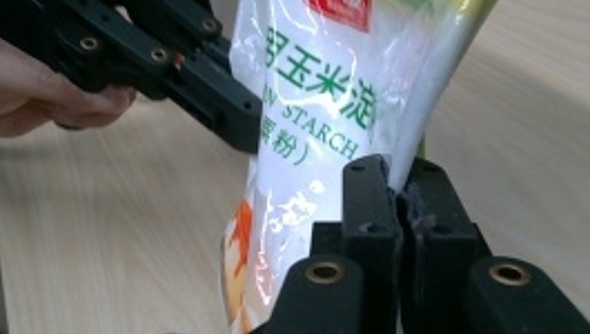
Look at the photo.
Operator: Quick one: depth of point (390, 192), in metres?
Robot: Depth: 0.091 metres.
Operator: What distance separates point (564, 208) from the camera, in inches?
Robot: Roughly 8.3 inches.
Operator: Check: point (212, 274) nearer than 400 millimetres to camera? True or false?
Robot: true
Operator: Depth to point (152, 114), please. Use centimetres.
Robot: The depth is 36.5 centimetres.
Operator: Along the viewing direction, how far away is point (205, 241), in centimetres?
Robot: That's 26.8 centimetres.
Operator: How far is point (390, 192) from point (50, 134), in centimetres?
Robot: My estimate is 36.5 centimetres.
